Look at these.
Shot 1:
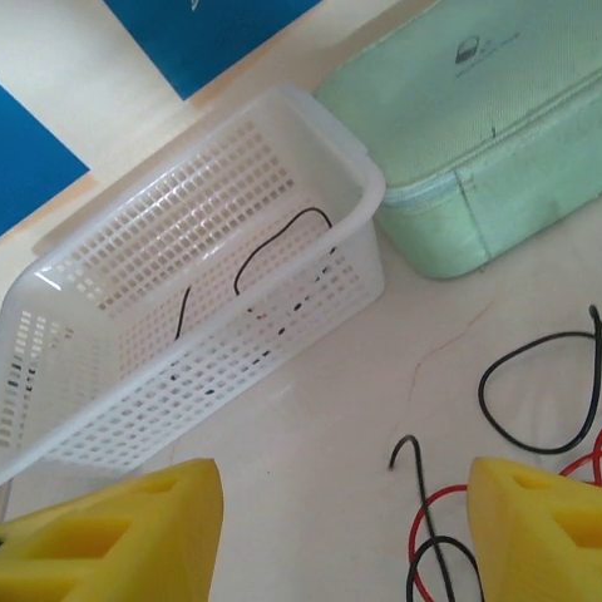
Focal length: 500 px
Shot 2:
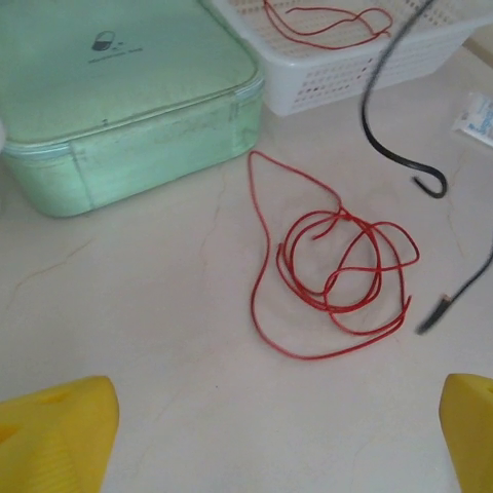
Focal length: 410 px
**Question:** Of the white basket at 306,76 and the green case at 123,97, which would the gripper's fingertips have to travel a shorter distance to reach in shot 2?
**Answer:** green case

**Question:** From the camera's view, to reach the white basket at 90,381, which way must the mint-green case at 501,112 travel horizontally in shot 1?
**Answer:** left

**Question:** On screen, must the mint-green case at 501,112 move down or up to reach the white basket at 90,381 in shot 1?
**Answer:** down

